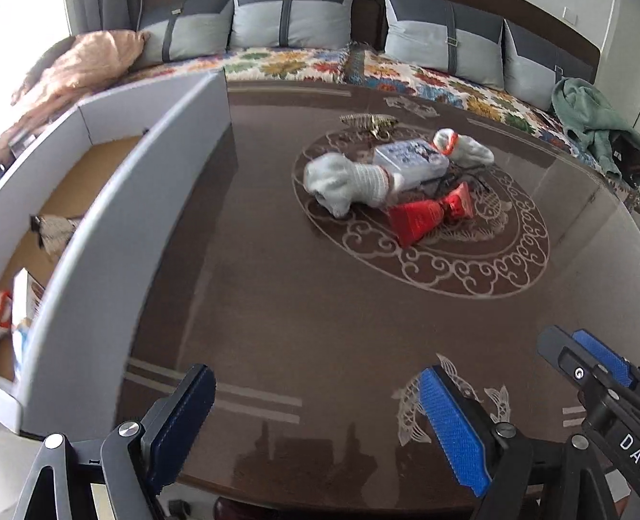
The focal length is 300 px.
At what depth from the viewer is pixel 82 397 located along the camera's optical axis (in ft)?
0.455

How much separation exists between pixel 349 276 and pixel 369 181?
0.106 meters

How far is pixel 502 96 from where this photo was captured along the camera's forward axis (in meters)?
0.970

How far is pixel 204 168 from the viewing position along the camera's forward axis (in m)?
0.365

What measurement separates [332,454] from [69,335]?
0.200 m

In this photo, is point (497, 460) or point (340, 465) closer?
point (497, 460)

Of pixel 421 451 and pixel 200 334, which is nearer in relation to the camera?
pixel 421 451

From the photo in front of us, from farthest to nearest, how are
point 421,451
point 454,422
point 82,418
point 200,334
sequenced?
point 200,334 → point 421,451 → point 82,418 → point 454,422

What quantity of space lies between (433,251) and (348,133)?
245mm

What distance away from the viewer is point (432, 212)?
289 mm

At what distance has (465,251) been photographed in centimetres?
29.8

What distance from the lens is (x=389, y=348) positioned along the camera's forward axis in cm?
22.9

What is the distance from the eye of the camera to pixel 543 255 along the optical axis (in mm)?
308

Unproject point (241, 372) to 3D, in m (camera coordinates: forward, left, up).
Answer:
(0.210, 0.061, -0.086)

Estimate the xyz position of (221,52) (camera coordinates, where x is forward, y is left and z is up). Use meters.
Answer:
(1.063, 0.442, 0.977)

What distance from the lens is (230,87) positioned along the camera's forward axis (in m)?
0.569

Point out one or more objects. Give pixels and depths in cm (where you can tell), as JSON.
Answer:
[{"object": "green cloth", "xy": [594, 115]}, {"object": "grey box", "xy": [130, 254], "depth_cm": 21.4}, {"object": "pink blanket", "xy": [78, 70]}, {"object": "clear plastic case", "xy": [410, 160]}, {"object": "gold hair clip", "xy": [369, 122], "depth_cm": 41.9}, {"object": "brown table", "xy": [322, 320], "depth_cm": 24.1}]

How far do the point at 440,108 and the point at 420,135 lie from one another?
182mm
